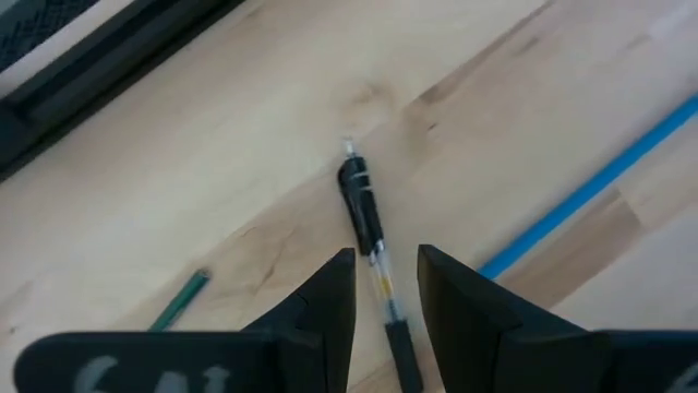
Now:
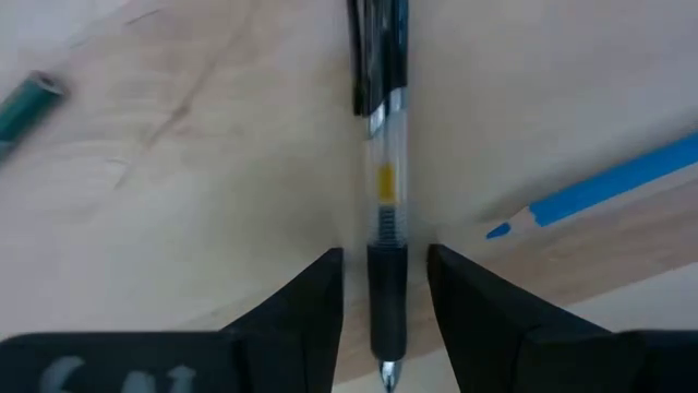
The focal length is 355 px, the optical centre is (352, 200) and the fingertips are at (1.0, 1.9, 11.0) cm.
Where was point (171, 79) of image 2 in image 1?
[263, 258]
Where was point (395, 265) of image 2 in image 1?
[402, 330]
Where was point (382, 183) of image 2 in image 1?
[383, 289]
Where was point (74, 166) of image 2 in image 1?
[215, 314]
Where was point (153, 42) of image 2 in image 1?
[252, 242]
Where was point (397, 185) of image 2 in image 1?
[391, 286]
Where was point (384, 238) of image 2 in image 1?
[393, 317]
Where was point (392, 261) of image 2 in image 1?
[400, 328]
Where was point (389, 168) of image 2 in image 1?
[385, 278]
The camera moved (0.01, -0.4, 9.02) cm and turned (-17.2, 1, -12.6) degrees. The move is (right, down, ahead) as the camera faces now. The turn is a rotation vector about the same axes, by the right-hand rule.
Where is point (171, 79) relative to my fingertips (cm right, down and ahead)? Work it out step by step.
Same point in image 1: (263, 258)
Lens distortion: small
Without the rotation = (263, 258) rotated by (17.2, -1, 12.6) degrees = (257, 130)
Disparity in x = 257 − 171 = 86 px
Pixels from centre = 257 − 352 = -95 px
Depth = (focal length × move right − pixels from centre × move ahead) ÷ disparity = (355 × 0.01 − (-95) × 9.02) ÷ 86 = (3.55 − (-856.9)) ÷ 86 = 860.45 ÷ 86 = 10.0 cm
Right of the camera = (x − centre x) × depth ÷ focal length = (171 − 352) × 10.0 ÷ 355 = -5.1 cm
Down from the camera = (y − centre y) × depth ÷ focal length = (79 − 200) × 10.0 ÷ 355 = -3.4 cm
Offset = (right, down, depth) − fingertips = (-5.1, -3.4, 10.0) − (1.0, 1.9, 11.0) = (-6.1, -5.3, -1.0) cm
Between the fingers? no
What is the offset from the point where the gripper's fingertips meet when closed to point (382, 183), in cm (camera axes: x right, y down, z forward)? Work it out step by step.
Same point in image 1: (383, 289)
Lens distortion: small, but the point shifts too little to triangulate reliably
Depth by eye ≈ 9.8 cm
Right of the camera = (x − centre x) × depth ÷ focal length = (382 − 352) × 9.8 ÷ 355 = 0.8 cm
Down from the camera = (y − centre y) × depth ÷ focal length = (183 − 200) × 9.8 ÷ 355 = -0.5 cm
Offset = (right, down, depth) − fingertips = (0.8, -0.5, 9.8) − (1.0, 1.9, 11.0) = (-0.2, -2.4, -1.2) cm
Between the fingers? no
